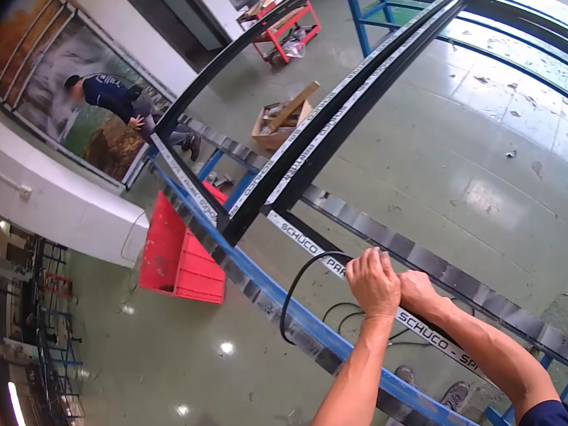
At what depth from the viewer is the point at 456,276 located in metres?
0.423

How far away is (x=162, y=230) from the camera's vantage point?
185.4 cm

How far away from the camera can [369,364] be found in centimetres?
33.1

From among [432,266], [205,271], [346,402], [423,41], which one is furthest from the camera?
[205,271]

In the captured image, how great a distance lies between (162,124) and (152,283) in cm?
113.0

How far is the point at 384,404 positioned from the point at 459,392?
843 millimetres

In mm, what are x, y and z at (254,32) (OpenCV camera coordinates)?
(-240, -1088, 1281)

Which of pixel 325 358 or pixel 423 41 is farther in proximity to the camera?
pixel 423 41

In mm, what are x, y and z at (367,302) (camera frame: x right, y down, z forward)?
(144, 160, 423)

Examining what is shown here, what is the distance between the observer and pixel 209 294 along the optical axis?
1.613 m

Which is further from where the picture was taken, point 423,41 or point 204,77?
point 204,77

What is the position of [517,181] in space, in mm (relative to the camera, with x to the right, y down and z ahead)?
(1317, -203, 1014)

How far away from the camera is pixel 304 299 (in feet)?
4.551

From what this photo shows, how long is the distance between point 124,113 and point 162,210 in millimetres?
945

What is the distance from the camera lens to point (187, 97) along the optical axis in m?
1.296

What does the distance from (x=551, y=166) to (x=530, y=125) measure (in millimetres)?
327

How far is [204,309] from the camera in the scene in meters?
1.668

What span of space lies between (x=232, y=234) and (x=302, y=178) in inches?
9.79

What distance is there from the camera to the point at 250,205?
2.266 ft

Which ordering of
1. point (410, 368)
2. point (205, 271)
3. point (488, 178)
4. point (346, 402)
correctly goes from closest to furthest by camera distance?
1. point (346, 402)
2. point (410, 368)
3. point (488, 178)
4. point (205, 271)

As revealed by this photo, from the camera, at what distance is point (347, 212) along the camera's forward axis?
600 mm

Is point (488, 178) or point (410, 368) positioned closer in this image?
point (410, 368)

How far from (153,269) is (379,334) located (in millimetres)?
1784
